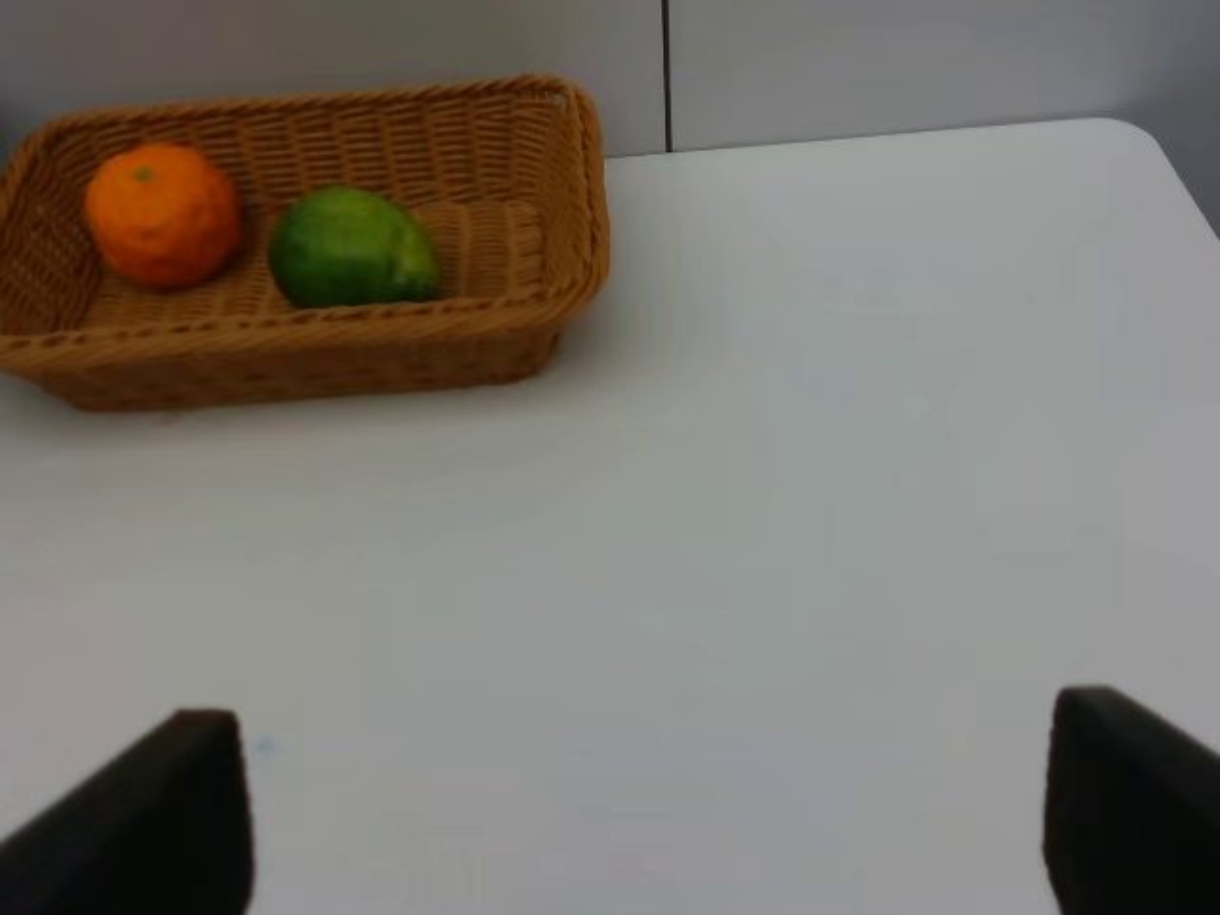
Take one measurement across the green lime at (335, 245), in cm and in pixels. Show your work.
Actual size ≈ 7.6 cm
Opposite edges: (270, 250), (430, 239)
Size in the image = √((430 - 270)² + (250 - 239)²) = 160 px
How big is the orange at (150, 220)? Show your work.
Actual size ≈ 7.3 cm
Opposite edges: (97, 241), (234, 189)
Size in the image = √((234 - 97)² + (241 - 189)²) = 147 px
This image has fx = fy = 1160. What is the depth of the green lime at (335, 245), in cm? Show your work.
Depth = focal length · actual size / size in the image = 1160 · 7.6 / 160 = 55.1 cm
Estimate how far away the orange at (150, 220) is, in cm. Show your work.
Depth = focal length · actual size / size in the image = 1160 · 7.3 / 147 = 57.6 cm
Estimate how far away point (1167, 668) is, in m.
0.442
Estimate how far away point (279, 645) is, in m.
0.467
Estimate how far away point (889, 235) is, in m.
0.639
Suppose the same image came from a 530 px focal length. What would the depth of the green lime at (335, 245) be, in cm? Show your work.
Depth = focal length · actual size / size in the image = 530 · 7.6 / 160 = 25.2 cm
